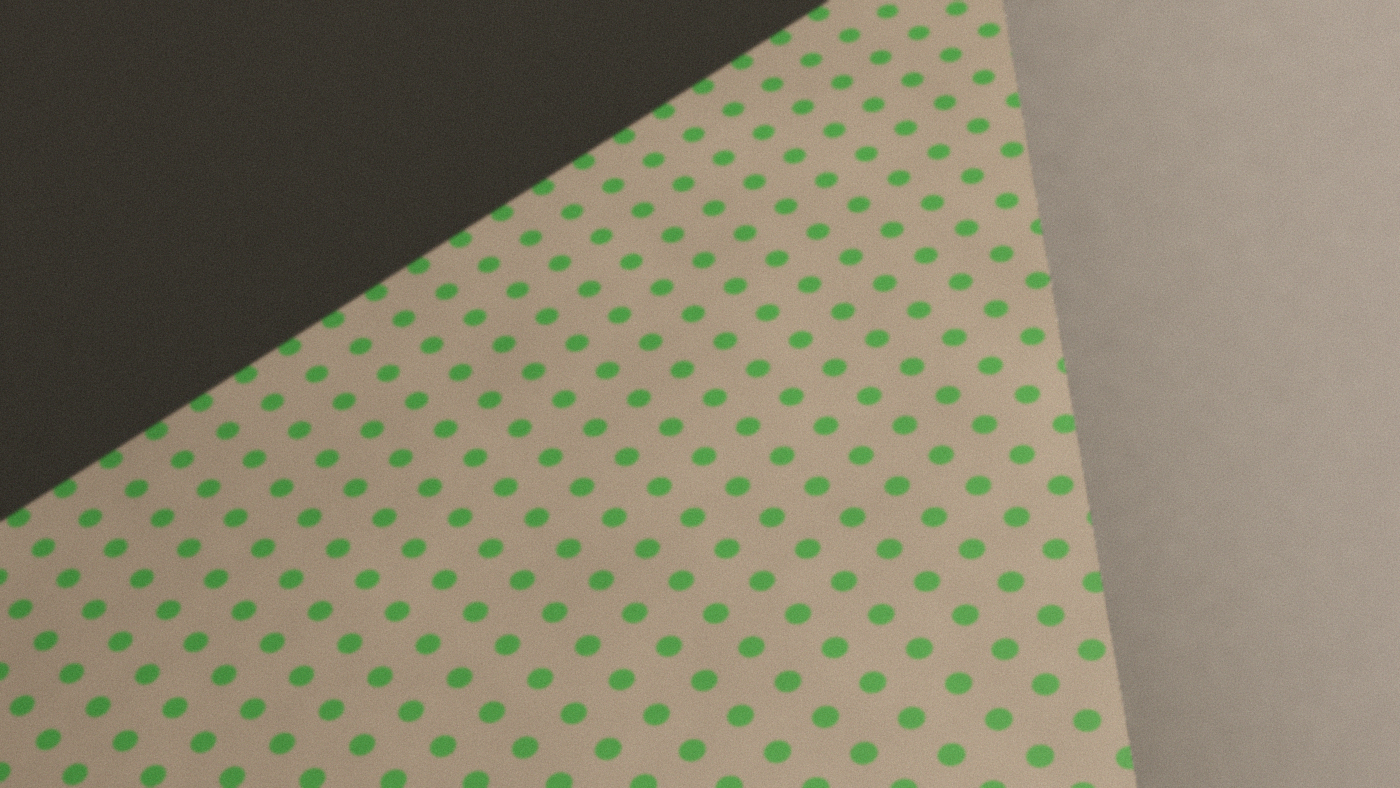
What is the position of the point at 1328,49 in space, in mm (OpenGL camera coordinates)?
(50, 28, -232)

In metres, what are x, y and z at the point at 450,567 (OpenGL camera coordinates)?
(-0.082, -0.057, -0.957)

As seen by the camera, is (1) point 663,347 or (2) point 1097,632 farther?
(1) point 663,347

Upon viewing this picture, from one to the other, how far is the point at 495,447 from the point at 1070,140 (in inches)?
29.31

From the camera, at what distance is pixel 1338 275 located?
248 millimetres

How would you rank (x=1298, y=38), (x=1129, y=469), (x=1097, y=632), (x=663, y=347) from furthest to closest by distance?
(x=663, y=347) → (x=1097, y=632) → (x=1129, y=469) → (x=1298, y=38)

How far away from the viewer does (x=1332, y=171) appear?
240 millimetres

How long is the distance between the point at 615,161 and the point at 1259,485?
0.82 meters

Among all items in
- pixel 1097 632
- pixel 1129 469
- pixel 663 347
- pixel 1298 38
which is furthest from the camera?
pixel 663 347

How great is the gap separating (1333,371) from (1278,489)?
0.02 metres

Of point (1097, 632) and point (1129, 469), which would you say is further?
point (1097, 632)

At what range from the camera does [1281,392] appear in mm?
258

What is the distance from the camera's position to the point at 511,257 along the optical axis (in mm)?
1054

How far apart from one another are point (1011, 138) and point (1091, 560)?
0.20m

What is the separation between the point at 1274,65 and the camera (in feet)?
0.77

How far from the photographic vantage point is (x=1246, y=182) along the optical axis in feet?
0.80

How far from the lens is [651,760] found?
0.89 meters

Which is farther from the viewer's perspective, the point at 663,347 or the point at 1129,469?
the point at 663,347

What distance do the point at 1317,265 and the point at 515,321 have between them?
31.21 inches

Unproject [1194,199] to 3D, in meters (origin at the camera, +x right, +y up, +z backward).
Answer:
(0.042, 0.017, -0.247)

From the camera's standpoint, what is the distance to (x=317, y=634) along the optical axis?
3.107 feet

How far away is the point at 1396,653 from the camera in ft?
0.92

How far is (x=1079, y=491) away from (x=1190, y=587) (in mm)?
654
